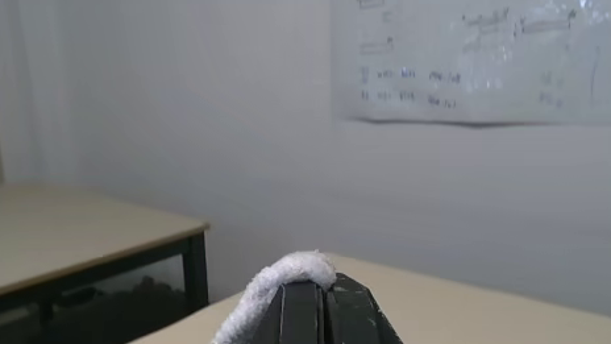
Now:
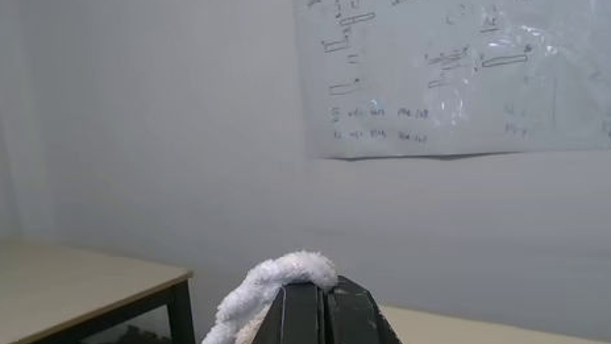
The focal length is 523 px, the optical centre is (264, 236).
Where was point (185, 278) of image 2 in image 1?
[201, 230]
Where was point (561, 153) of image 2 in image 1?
[595, 127]
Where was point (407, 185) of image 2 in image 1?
[432, 151]
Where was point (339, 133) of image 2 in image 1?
[366, 94]
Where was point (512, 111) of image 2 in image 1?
[549, 80]
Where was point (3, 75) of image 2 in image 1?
[32, 16]
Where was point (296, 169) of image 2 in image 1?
[321, 128]
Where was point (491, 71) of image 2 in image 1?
[531, 37]
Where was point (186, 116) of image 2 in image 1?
[213, 68]
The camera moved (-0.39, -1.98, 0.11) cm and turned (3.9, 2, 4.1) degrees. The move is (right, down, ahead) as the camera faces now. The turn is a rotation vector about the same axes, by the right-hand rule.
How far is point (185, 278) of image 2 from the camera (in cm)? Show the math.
Match in image 1: (201, 230)
Lens distortion: small
Without the rotation = (201, 230) rotated by (-3.9, -2, -4.1) degrees = (183, 271)
Shift in y = 271 - 278 = -7 px, too small to triangulate
Depth ≈ 140.6 cm
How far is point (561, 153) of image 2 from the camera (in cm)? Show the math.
Match in image 1: (595, 127)
Lens distortion: small
Without the rotation = (595, 127) rotated by (-3.9, -2, -4.1) degrees = (559, 144)
Shift in y = 144 - 153 = -9 px, too small to triangulate
Depth ≈ 107.8 cm
